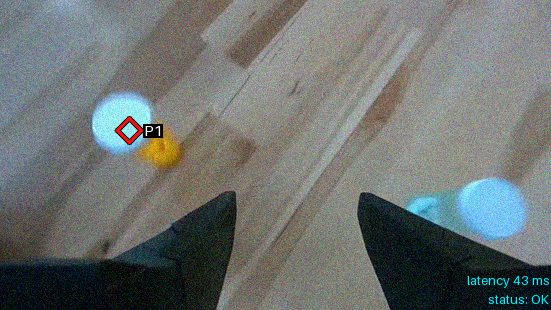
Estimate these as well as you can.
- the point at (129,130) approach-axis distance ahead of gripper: 2.7cm
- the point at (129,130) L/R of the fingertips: left
